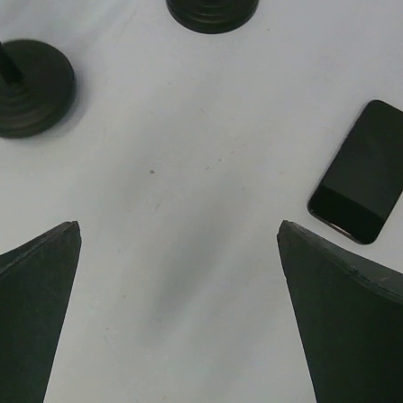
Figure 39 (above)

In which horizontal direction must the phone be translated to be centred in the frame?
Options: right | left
left
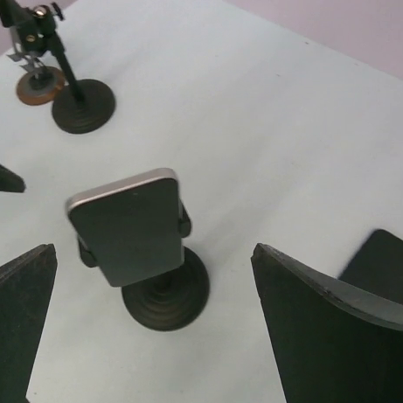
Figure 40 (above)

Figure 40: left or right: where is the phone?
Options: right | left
left
